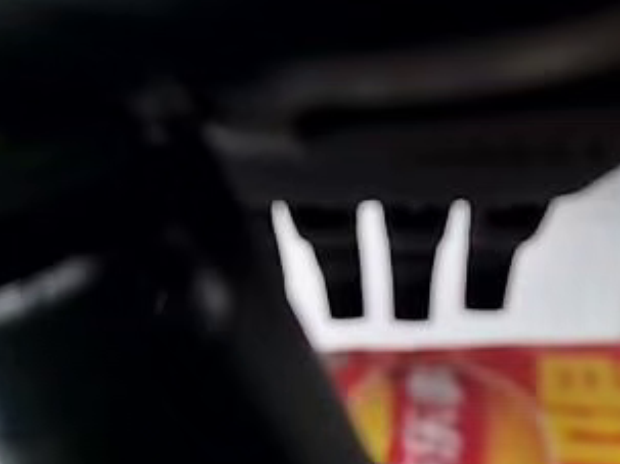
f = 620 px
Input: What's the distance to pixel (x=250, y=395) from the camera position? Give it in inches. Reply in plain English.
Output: Judging by eye, pixel (x=250, y=395) is 2.7 inches from the camera.
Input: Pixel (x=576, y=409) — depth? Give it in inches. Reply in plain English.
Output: Judging by eye, pixel (x=576, y=409) is 4.9 inches from the camera.
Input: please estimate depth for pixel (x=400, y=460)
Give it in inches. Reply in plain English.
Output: The distance from the camera to pixel (x=400, y=460) comes out to 5.0 inches.
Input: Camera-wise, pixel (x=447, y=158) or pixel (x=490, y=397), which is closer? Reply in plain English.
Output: Comparing how far pixel (x=447, y=158) and pixel (x=490, y=397) are from the camera, the nearer is pixel (x=447, y=158).
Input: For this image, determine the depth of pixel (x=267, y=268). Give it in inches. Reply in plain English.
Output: The camera is separated from pixel (x=267, y=268) by 2.8 inches.
